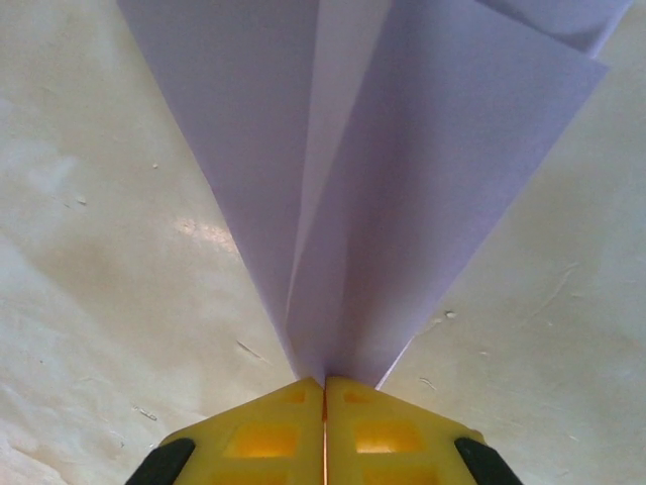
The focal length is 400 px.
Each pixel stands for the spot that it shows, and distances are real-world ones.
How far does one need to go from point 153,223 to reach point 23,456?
0.360 ft

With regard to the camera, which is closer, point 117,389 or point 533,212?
point 533,212

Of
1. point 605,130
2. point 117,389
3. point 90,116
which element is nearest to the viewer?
point 605,130

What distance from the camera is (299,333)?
90mm

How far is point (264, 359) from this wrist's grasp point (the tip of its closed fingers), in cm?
1.7

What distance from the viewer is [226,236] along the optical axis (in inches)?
3.37

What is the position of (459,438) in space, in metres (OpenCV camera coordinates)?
(0.022, 0.031, 0.064)

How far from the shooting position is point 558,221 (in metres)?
0.069

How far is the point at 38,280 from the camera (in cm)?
10.4

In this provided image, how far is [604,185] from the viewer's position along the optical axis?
65mm

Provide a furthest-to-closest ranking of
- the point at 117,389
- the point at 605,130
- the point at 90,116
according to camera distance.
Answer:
1. the point at 117,389
2. the point at 90,116
3. the point at 605,130

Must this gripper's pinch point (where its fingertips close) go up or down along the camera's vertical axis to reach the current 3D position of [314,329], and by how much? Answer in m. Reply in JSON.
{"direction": "up", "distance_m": 0.017}

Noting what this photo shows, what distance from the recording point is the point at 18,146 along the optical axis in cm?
9.0

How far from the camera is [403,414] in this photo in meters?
0.071

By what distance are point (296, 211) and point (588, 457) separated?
0.081 metres

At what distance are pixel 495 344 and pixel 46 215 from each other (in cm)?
10.6

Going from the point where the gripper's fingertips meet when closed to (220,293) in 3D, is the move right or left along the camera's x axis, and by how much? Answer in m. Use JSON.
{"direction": "left", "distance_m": 0.024}

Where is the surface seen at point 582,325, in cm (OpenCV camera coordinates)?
(4.9, 1.5, 7.4)

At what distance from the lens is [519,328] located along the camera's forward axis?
77 millimetres

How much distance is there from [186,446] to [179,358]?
4.3 centimetres

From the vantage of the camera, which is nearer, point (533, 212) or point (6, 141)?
point (533, 212)

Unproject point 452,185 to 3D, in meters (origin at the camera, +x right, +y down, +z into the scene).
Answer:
(0.023, -0.011, 0.071)

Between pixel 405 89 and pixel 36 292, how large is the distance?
106mm

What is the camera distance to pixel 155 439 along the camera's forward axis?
11.5cm

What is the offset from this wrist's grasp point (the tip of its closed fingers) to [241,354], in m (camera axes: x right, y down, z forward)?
(-0.020, -0.009, 0.003)

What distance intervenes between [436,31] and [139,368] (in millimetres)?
104

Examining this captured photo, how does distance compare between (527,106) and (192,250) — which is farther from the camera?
(192,250)
